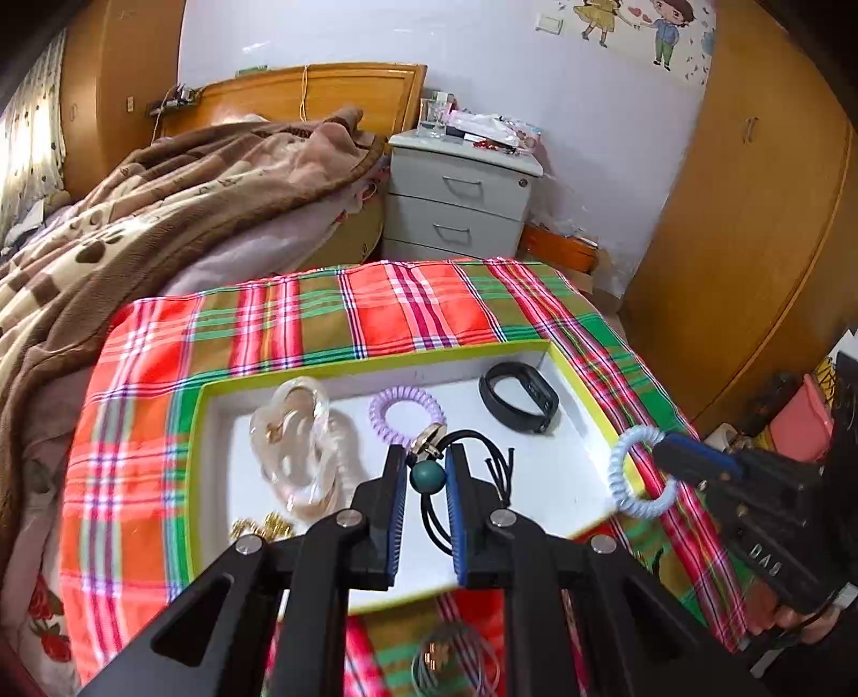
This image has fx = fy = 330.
Is the black wristband wider than a width of 3 cm? Answer yes or no. Yes.
Which way along the image's horizontal axis does the plaid cloth at (x=296, y=335) need to go to meet the white tray at (x=561, y=465)? Reply with left or right. right
In camera-relative terms, what left/right, up/down and forward/back movement carries the black wristband at (x=516, y=420) to the position of the white tray at (x=561, y=465)? Use centimeters. Round it. Positive means right and down and forward. [+4, +3, -1]
Considering only the image's vertical axis, to reach the plaid cloth at (x=296, y=335), which way does the white tray at (x=561, y=465) need to move? up
